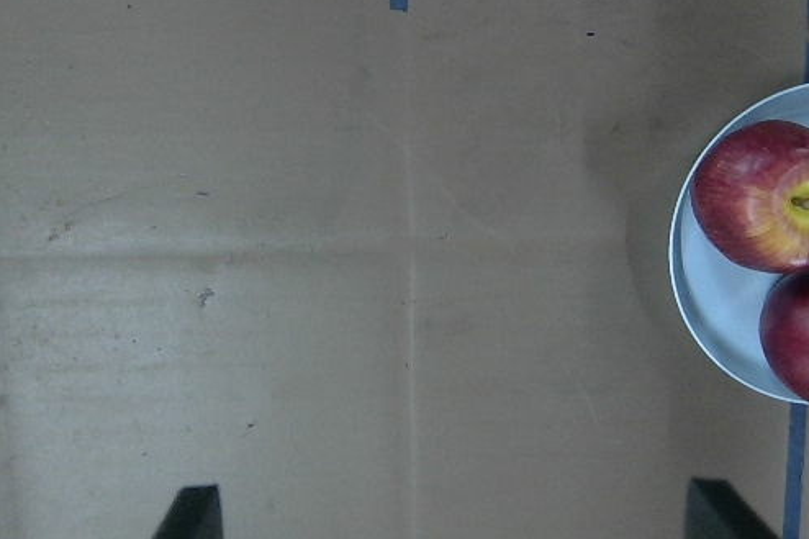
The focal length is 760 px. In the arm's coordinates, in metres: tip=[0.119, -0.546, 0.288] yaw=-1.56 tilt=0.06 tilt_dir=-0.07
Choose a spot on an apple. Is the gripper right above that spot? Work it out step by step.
Apple: pixel (777, 189)
Spot straight below the gripper: (416, 303)
Error right in the image ≈ 0.175 m
Error up in the image ≈ 0.063 m
Image right, in the arm's axes = (cos(yaw), sin(yaw)) = (cos(-1.56), sin(-1.56)) = (0.011, -1.000)
Image up, in the arm's axes = (-sin(yaw), cos(yaw)) = (1.000, 0.011)
Move = error right × image right + error up × image up = 0.175 × (0.011, -1.000) + 0.063 × (1.000, 0.011) = (0.065, -0.174) m
New position = tip + move = (0.119, -0.546) + (0.065, -0.174) = (0.184, -0.720) m
Length of the move = √(0.065² + (-0.174)²) = 0.186 m
Lined up (within 0.02 m)? 0.186 ≥ 0.02, so no
